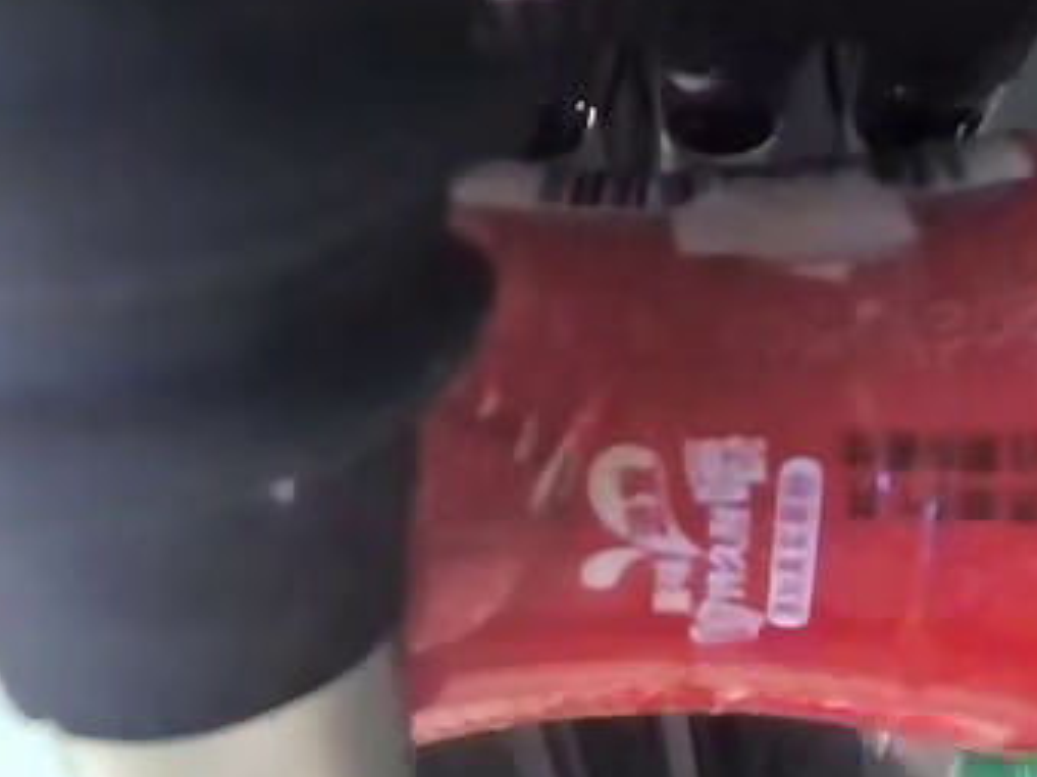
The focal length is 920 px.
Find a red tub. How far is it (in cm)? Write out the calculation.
Pixel: (806, 472)
Edge pixels: (790, 712), (802, 174)
Size in pixels = √((802 - 790)² + (712 - 174)²) = 538 px
True size ≈ 6.2 cm
Distance from the camera = focal length × true size / size in pixels = 920 × 6.2 / 538 = 10.6 cm
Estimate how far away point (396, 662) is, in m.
0.082
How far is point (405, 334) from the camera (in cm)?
6.1
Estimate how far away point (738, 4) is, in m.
0.091
